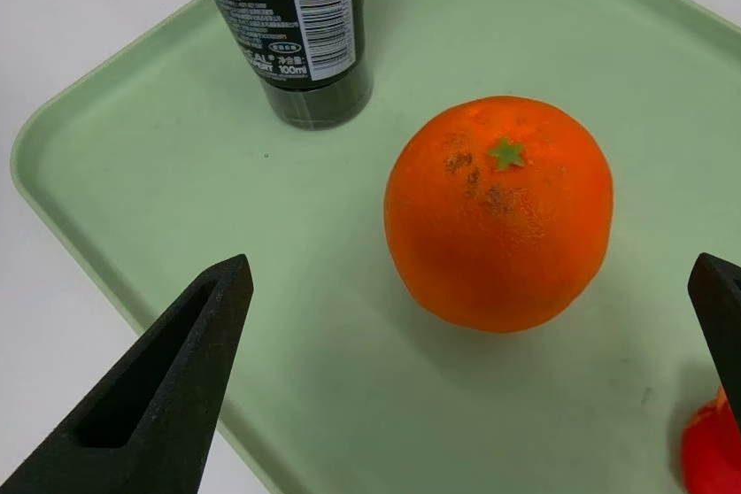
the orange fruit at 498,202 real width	0.067m
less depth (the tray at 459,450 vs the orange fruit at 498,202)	The orange fruit
